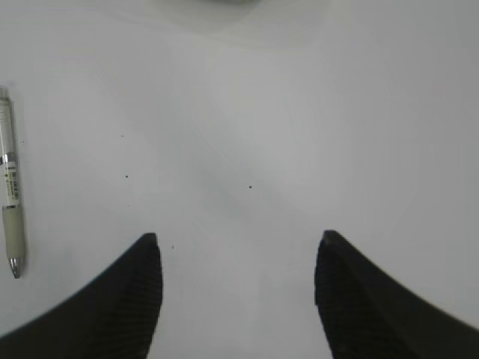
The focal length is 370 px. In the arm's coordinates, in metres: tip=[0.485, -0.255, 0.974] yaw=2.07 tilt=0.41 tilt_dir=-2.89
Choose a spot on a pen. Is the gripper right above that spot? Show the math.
Pen: at (10, 203)
Going straight down, the gripper lands at: (209, 188)
Offset right in the picture ≈ -0.152 m
Offset up in the picture ≈ -0.007 m
Picture right, in the arm's axes = (cos(yaw), sin(yaw)) = (cos(2.07), sin(2.07)) = (-0.479, 0.878)
Picture up, in the arm's axes = (-sin(yaw), cos(yaw)) = (-0.878, -0.479)
Move = offset right × picture right + offset up × picture up = -0.152 × (-0.479, 0.878) + (-0.007) × (-0.878, -0.479) = (0.079, -0.130) m
Goal = tip + move = (0.485, -0.255) + (0.079, -0.130) = (0.564, -0.385) m
Length of the move = √(0.079² + (-0.130)²) = 0.152 m
Lined up (within 0.02 m)? 0.152 ≥ 0.02, so no
